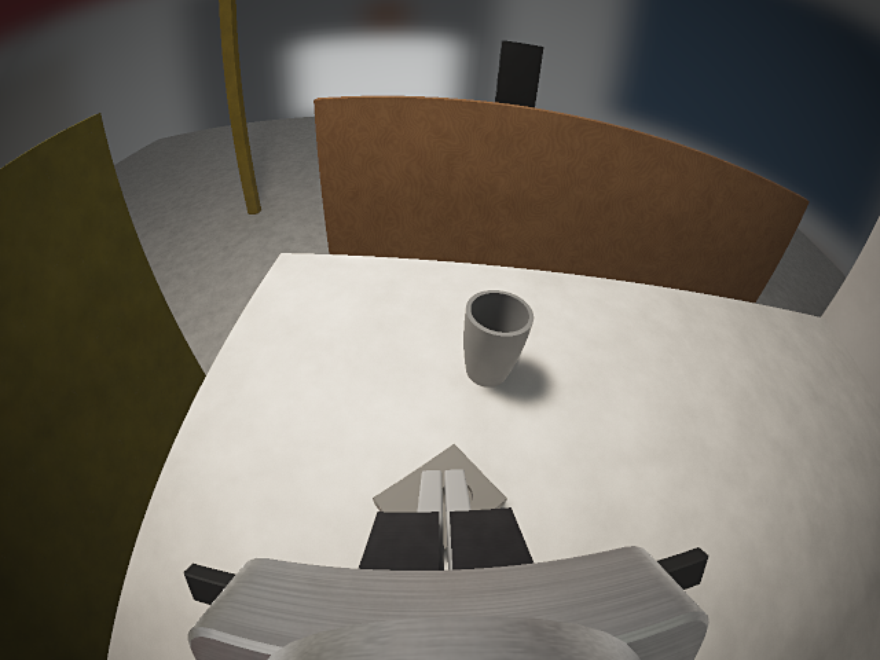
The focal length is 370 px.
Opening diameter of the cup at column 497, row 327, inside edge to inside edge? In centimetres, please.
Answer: 5
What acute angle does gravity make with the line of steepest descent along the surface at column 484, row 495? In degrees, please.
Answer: 90
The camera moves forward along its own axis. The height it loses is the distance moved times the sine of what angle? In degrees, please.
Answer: 44
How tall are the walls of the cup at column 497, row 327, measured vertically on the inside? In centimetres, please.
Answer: 7
